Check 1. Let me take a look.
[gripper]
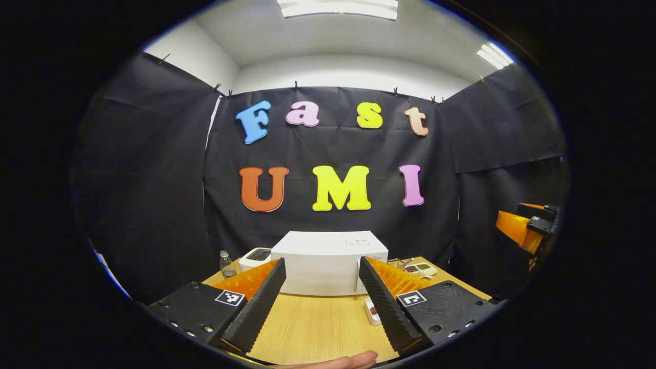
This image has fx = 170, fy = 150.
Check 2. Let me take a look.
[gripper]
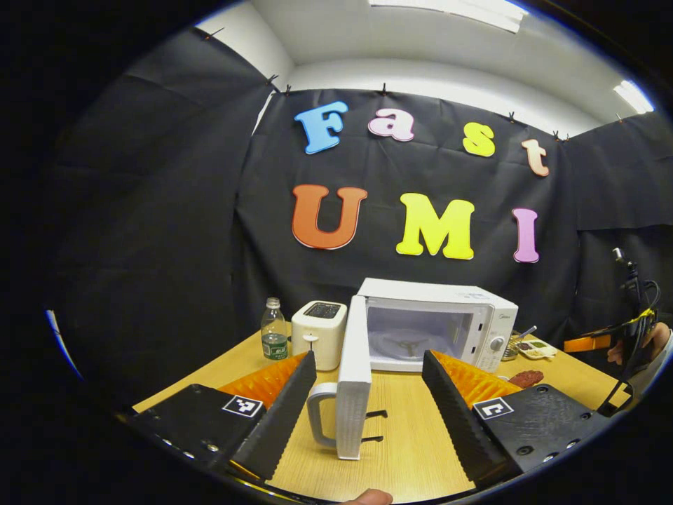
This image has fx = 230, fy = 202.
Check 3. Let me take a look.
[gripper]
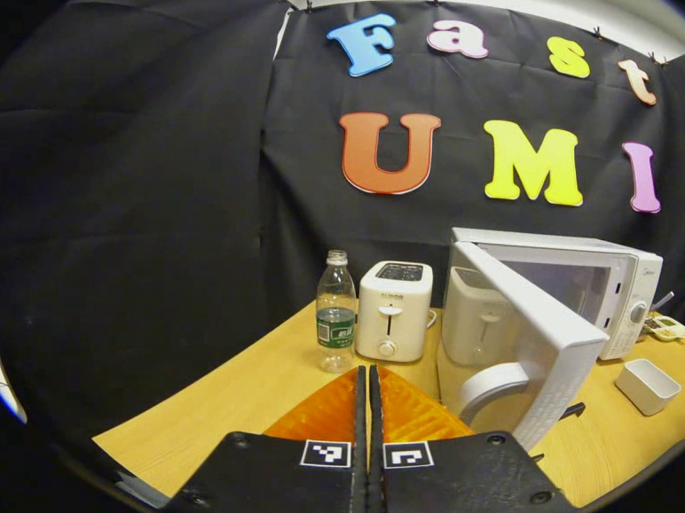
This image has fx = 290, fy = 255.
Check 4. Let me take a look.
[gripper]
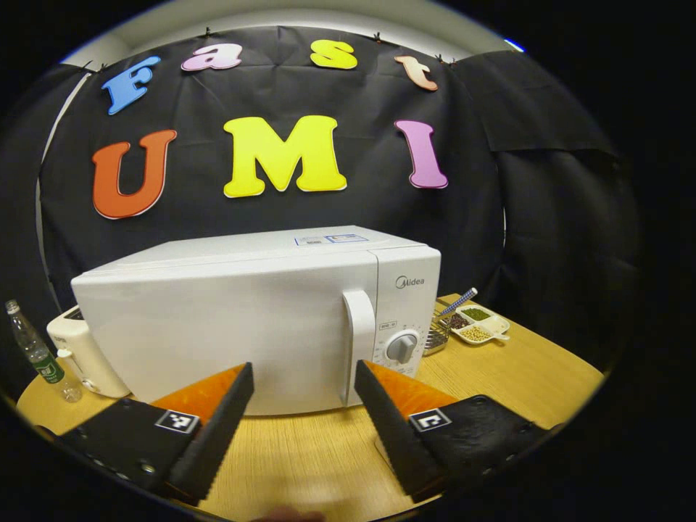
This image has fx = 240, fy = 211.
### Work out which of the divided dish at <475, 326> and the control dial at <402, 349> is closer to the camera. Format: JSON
{"result": "control dial"}

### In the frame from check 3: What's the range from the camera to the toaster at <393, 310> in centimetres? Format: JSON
{"result_cm": 42.1}

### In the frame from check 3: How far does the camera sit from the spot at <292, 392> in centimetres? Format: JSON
{"result_cm": 36.1}

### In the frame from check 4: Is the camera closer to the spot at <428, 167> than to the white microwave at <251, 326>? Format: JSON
{"result": false}

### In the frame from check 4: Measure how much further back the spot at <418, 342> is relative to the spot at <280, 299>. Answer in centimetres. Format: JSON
{"result_cm": 5.6}

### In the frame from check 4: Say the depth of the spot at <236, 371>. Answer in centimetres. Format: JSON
{"result_cm": 11.7}

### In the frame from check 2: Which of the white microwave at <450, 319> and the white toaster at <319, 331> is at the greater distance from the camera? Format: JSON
{"result": "white microwave"}

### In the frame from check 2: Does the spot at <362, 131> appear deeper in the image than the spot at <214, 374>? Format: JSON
{"result": true}

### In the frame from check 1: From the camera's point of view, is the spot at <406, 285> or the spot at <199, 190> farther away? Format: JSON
{"result": "spot at <199, 190>"}

